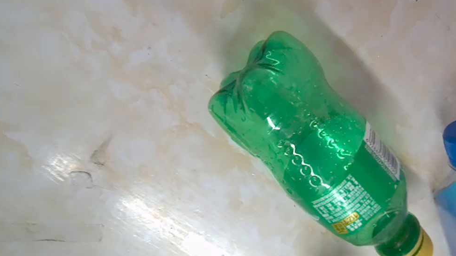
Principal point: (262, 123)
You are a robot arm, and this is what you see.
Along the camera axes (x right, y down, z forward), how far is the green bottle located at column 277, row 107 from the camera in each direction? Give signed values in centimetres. [0.4, -0.2, 15.2]
